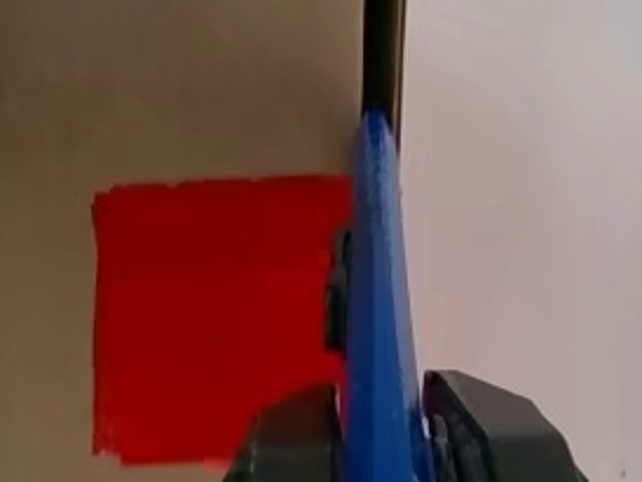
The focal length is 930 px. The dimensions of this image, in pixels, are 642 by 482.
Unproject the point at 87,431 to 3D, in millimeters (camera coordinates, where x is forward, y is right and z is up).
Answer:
(148, -38, -31)

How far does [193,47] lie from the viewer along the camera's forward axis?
6.41 inches

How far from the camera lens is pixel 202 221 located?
6.03 inches

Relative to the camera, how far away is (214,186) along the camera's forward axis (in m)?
0.15

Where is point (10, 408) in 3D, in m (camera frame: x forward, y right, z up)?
(0.150, -0.051, -0.027)

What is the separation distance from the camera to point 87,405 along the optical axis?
0.15m

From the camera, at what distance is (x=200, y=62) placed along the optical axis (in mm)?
162

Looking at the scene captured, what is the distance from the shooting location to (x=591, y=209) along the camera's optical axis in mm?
229

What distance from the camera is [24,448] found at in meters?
0.15

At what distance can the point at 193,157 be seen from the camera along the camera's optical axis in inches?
6.25

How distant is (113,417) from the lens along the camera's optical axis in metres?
0.15

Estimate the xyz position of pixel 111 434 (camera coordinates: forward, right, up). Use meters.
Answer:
(0.147, -0.034, -0.031)
